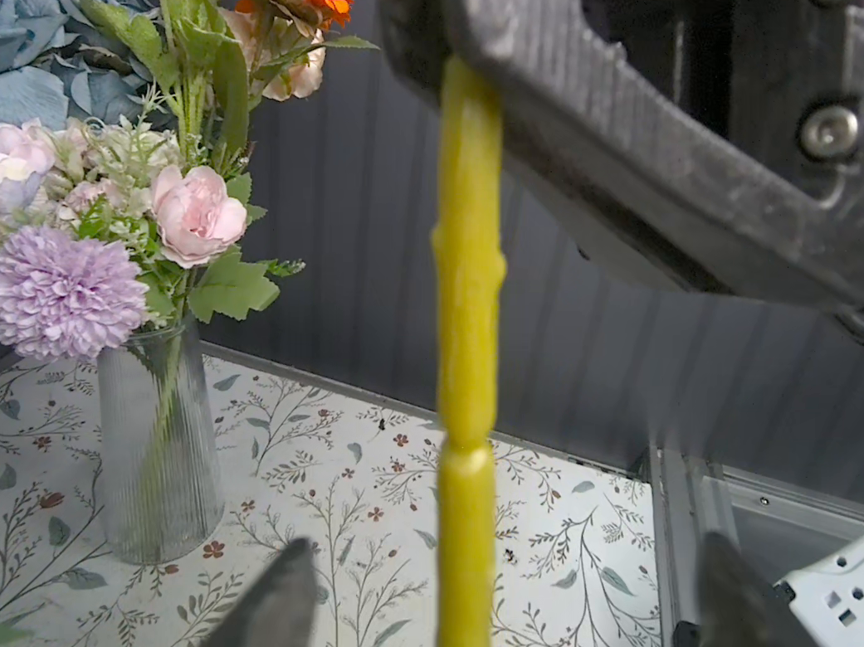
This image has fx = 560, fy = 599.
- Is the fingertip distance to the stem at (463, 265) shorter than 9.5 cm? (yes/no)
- Yes.
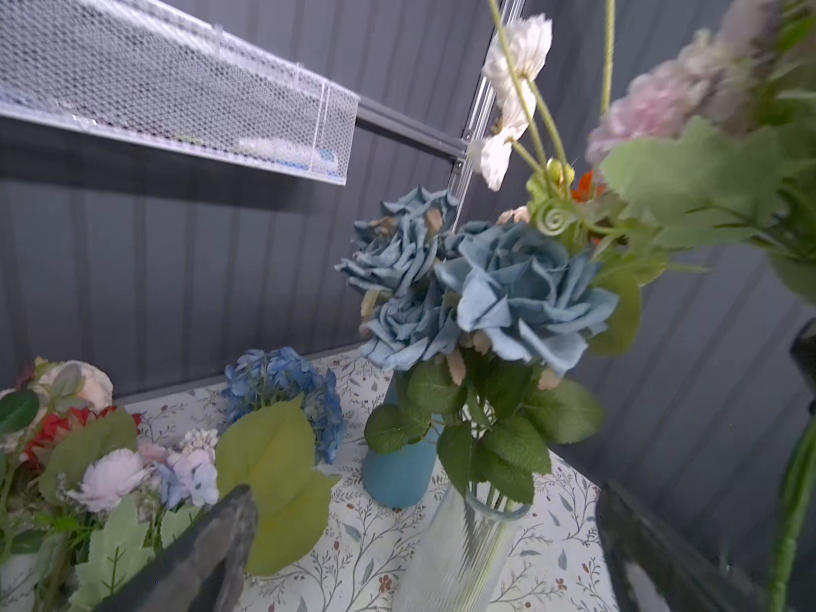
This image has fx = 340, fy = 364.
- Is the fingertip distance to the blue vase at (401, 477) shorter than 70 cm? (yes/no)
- Yes.
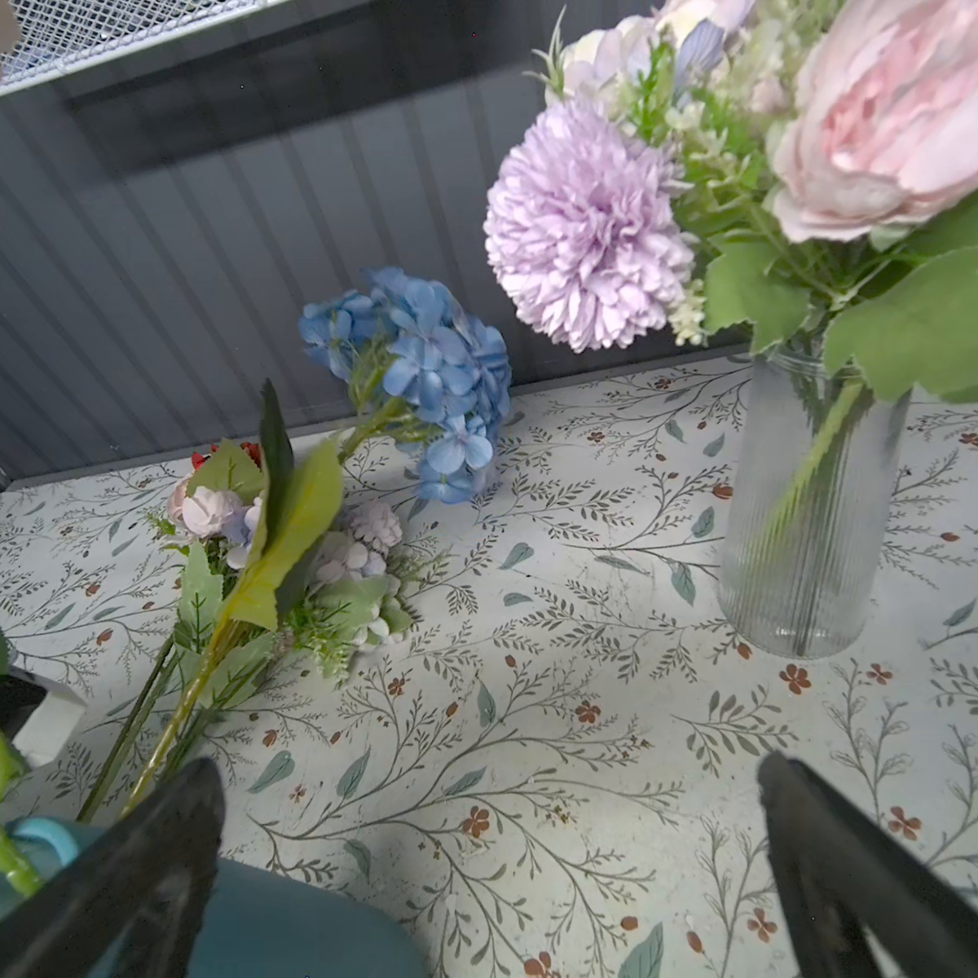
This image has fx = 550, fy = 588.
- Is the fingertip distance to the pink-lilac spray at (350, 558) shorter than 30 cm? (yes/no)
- No.
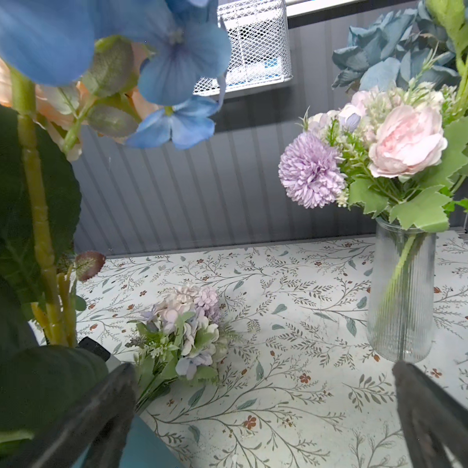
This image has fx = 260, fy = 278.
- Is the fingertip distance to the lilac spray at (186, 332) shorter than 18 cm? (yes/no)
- No.
